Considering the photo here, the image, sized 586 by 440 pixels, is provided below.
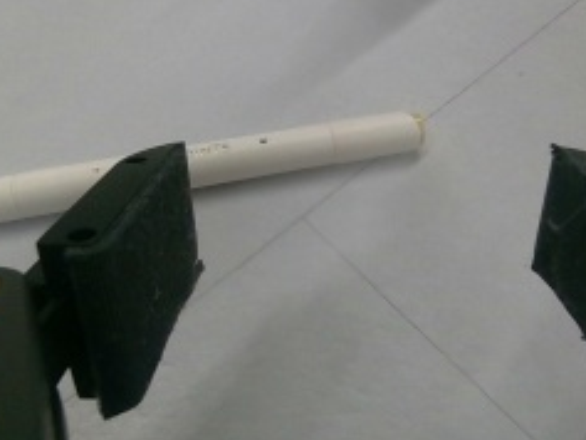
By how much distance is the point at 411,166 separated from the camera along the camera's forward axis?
0.163m

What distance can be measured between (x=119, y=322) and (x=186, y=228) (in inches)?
1.29

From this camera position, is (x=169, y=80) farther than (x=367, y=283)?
Yes

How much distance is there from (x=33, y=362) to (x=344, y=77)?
14.4 centimetres

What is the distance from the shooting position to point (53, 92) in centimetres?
18.5

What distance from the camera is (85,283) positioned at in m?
0.076

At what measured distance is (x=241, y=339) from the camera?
140 mm

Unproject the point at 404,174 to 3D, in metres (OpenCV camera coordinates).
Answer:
(0.034, -0.014, 0.163)

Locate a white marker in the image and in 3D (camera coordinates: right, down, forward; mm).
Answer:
(236,156), at (-16, -18, 156)

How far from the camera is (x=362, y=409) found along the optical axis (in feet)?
0.425

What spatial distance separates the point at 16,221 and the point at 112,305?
0.099m

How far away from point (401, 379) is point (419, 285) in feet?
0.086

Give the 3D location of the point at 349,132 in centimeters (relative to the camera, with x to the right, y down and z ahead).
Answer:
(1.7, -2.6, 15.8)

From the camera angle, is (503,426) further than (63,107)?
No

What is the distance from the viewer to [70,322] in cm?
8.0

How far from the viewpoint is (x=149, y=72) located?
0.188m

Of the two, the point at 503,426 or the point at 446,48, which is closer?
the point at 503,426

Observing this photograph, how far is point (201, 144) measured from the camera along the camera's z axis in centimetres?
15.9
